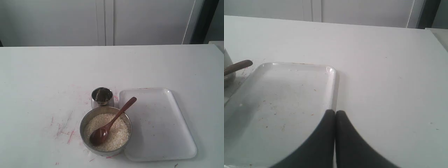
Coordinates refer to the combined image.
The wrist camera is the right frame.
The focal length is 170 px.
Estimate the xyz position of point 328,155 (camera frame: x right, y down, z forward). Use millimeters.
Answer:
(-3, 30, 65)

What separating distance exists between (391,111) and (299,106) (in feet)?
0.603

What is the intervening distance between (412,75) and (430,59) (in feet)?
0.371

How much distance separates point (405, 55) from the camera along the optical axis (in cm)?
51.8

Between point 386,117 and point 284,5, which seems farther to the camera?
point 284,5

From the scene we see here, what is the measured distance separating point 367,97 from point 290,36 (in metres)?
0.388

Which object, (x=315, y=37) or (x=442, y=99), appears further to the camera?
(x=315, y=37)

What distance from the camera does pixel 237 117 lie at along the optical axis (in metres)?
0.327

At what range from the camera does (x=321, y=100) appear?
365 mm

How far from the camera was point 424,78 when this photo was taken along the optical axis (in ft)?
1.393

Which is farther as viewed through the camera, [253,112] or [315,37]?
[315,37]

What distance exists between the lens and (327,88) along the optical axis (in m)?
0.395

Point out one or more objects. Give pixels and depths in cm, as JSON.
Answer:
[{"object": "tray", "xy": [294, 98], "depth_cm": 36.8}]

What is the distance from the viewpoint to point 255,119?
323 mm

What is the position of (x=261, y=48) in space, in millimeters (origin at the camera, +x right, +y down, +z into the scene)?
(-234, -85, 546)

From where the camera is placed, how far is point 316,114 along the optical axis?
333 mm

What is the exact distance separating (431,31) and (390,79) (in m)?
0.383

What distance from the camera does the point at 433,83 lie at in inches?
16.20
